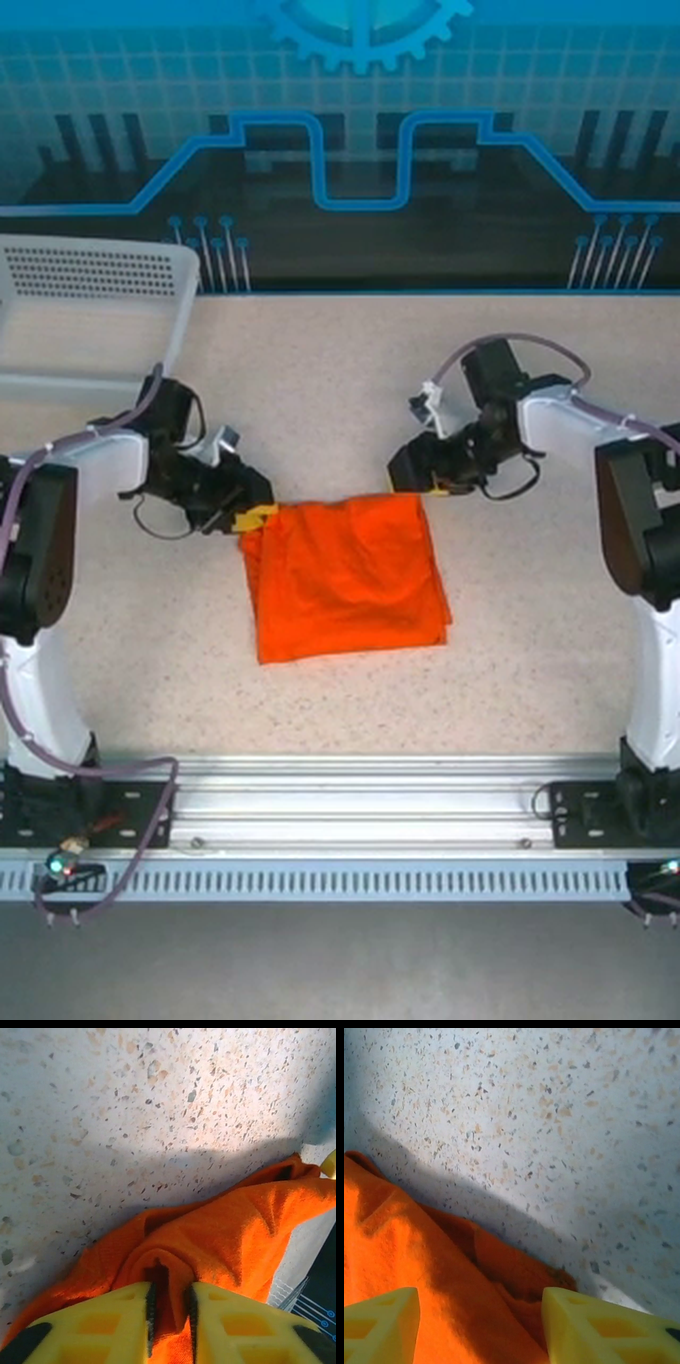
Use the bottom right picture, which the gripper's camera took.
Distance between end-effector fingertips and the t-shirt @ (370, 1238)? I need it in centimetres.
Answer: 7.8 centimetres.
